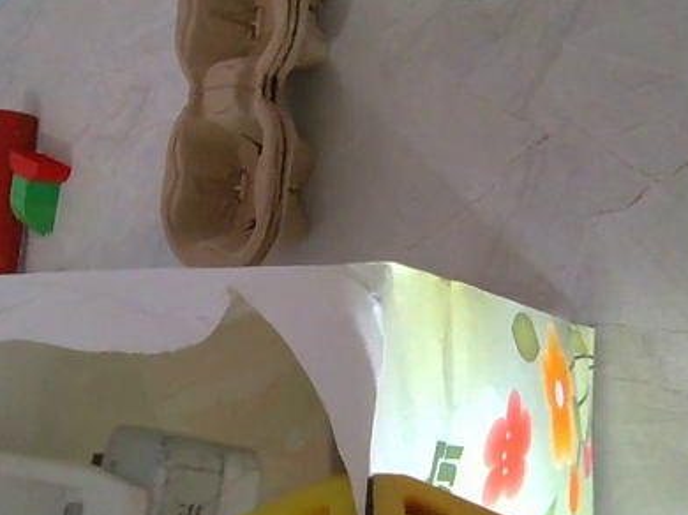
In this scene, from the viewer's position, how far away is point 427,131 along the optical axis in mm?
378

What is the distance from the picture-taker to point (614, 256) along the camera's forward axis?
30.8 centimetres

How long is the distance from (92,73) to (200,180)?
25.1 centimetres

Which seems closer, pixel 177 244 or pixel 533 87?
pixel 533 87

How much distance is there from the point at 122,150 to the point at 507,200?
366 millimetres

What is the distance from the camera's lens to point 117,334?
0.12 metres

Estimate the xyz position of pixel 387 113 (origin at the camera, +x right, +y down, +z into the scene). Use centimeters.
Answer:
(2.5, -8.3, 39.8)

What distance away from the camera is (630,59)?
0.30 m

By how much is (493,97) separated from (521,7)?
1.80 inches

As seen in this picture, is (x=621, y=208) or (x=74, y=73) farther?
(x=74, y=73)

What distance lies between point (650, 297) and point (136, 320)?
0.24 m

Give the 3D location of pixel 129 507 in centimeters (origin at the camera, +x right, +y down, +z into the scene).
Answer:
(-4.4, 5.2, 14.4)

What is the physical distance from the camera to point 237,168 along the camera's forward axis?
1.508 feet

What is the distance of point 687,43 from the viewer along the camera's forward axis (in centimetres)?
28.9

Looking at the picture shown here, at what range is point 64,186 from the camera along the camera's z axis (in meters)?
0.66

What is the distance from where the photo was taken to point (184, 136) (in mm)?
441

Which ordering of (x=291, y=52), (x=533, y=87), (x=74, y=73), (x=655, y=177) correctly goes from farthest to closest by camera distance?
(x=74, y=73), (x=291, y=52), (x=533, y=87), (x=655, y=177)

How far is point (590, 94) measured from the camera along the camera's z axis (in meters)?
0.32

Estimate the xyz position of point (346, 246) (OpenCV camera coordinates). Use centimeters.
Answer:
(0.2, -0.7, 41.5)

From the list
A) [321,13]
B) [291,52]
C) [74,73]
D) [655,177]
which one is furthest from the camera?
[74,73]

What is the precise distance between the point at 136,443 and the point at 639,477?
9.34 inches

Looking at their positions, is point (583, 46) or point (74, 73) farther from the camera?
point (74, 73)

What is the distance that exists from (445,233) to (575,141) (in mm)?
83
